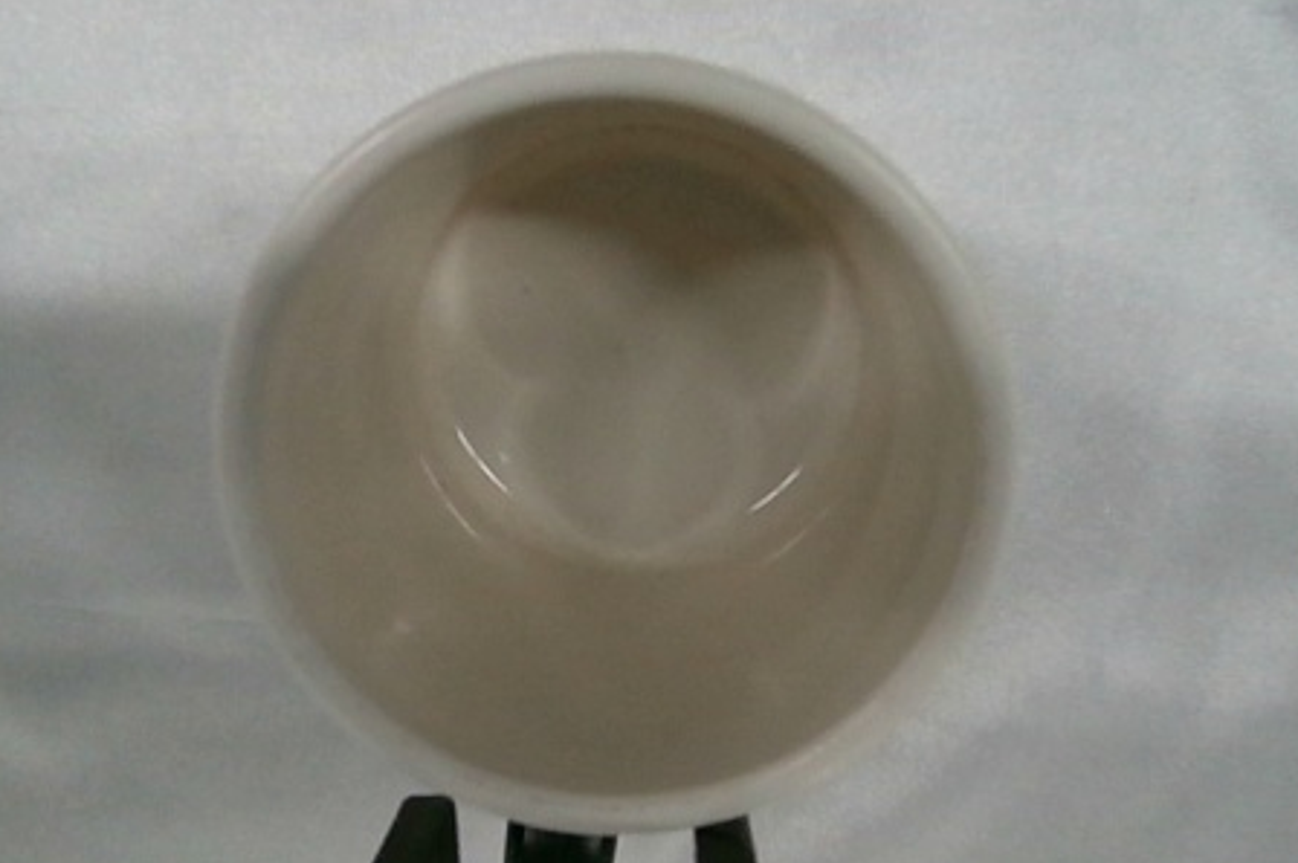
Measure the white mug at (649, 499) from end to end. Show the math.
Actual size ≈ 13.1 cm
Endpoints: (429, 100), (804, 780)
Size in the image = sqrt((804 - 429)^2 + (780 - 100)^2) = 777 px
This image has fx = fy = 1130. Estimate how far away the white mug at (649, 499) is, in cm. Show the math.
Depth = focal length * actual size / size in the image = 1130 * 13.1 / 777 = 19.1 cm
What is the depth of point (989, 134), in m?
0.21
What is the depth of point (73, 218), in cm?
21.7
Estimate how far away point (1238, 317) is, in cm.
21.6
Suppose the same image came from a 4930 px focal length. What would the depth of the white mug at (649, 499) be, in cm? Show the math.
Depth = focal length * actual size / size in the image = 4930 * 13.1 / 777 = 83.1 cm
